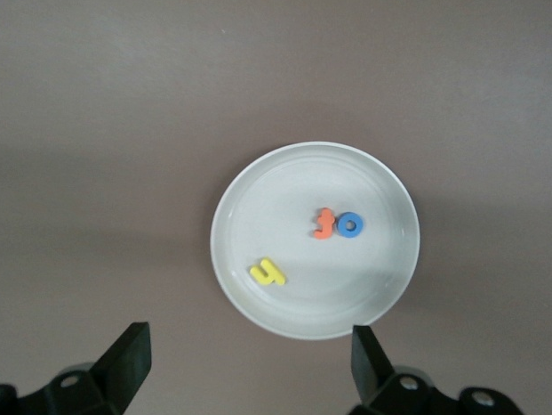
Is the gap between the camera and the surface at (305, 273) smaller than 0.8 m?
Yes.
Give me the depth of the beige plate at (284, 183).
The camera sees the beige plate at (284, 183) at a depth of 0.335 m.
does the surface at (219, 273) exceed 0.46 m in distance from the camera
No.
the depth at the surface at (533, 239)?
The surface at (533, 239) appears at a camera distance of 0.343 m.
Please identify which of the surface at (126, 302) and the surface at (296, 74) is nearest the camera.
The surface at (126, 302) and the surface at (296, 74) differ in depth, and the closer of them is the surface at (296, 74).
Report the depth value at the surface at (276, 134).
The surface at (276, 134) sits 0.329 m from the camera.
